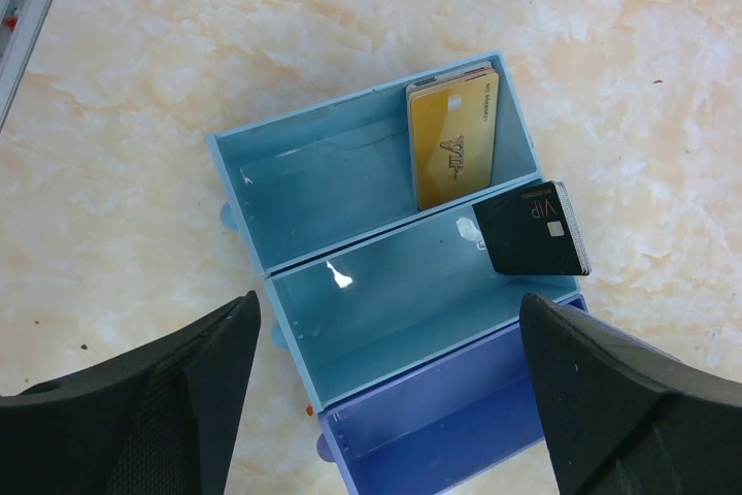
From fingertips to the card seen at [452, 107], what's the distance? about 14.8 cm
